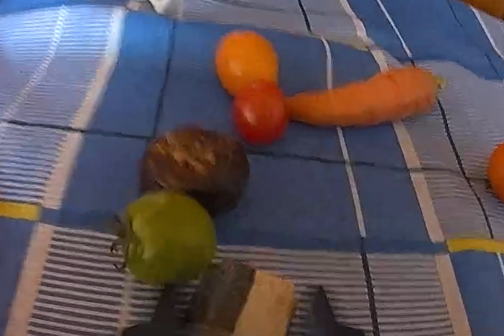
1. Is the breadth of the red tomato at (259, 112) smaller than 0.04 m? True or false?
true
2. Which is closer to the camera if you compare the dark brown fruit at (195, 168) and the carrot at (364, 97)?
the dark brown fruit
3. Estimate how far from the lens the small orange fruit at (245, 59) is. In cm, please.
18.5 cm
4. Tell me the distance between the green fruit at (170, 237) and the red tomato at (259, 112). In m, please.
0.079 m
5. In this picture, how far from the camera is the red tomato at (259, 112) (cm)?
17.0 cm
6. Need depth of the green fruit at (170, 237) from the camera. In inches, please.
4.6 in
